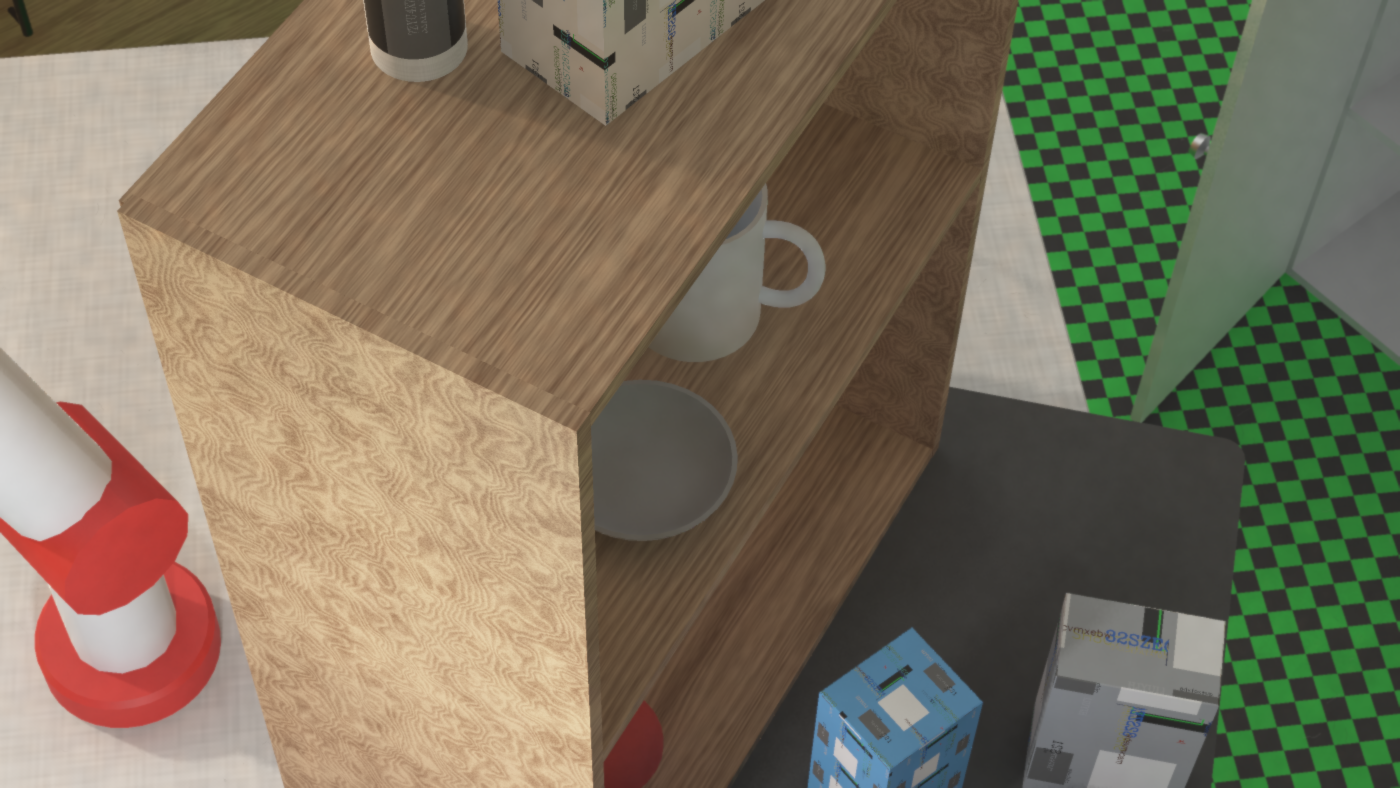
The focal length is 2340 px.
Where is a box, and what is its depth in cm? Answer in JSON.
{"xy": [1124, 697], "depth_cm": 145.5}
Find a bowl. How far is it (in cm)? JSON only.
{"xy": [659, 461], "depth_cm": 133.8}
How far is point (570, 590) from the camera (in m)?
1.084
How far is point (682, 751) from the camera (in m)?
1.585
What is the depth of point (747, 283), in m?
1.344
